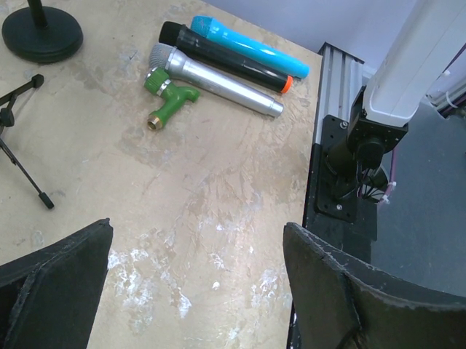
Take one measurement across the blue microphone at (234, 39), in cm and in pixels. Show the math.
True size ≈ 23.5 cm
Edges: (192, 19), (306, 75)
Apparent size = √((306 - 192)² + (75 - 19)²) = 127 px
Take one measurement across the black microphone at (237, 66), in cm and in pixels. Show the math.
True size ≈ 24.1 cm
Edges: (161, 29), (287, 90)
Apparent size = √((287 - 161)² + (90 - 29)²) = 140 px
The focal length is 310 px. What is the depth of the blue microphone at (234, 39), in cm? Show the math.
Distance = focal length · true size / apparent size = 310 · 23.5 / 127 = 57.4 cm
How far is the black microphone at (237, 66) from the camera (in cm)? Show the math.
Distance = focal length · true size / apparent size = 310 · 24.1 / 140 = 53.4 cm
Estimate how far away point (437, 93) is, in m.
0.70
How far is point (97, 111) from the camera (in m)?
0.46
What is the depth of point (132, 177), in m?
0.43
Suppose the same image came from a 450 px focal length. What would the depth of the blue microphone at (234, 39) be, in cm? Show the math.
Distance = focal length · true size / apparent size = 450 · 23.5 / 127 = 83.3 cm
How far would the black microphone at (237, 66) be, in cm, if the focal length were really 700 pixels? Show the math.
Distance = focal length · true size / apparent size = 700 · 24.1 / 140 = 120.5 cm
